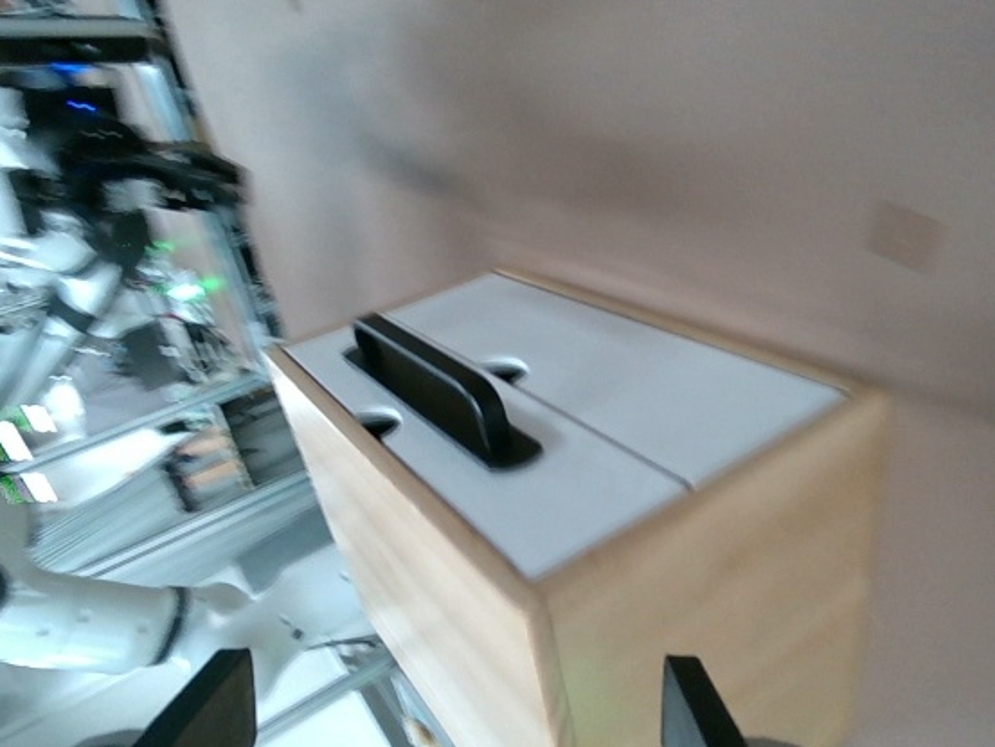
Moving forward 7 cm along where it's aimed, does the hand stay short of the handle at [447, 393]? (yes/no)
Yes.
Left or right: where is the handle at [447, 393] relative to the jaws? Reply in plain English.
For alignment with the handle at [447, 393], the direction of travel is left.
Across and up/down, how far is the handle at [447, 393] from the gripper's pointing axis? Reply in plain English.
The sideways and vertical offset from the gripper's axis to the handle at [447, 393] is 1.7 cm left and 5.1 cm up.
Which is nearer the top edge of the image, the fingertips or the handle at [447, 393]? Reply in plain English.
The handle at [447, 393] is nearer the top of the image than the fingertips.
